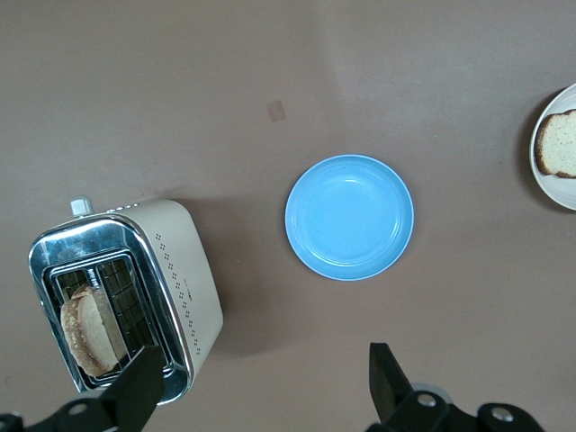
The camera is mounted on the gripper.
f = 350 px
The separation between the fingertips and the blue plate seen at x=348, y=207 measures 0.413 m.
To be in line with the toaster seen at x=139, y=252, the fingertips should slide 0.165 m left.
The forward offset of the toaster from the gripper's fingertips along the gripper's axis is 0.237 m.
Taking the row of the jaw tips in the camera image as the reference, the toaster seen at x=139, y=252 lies above it.
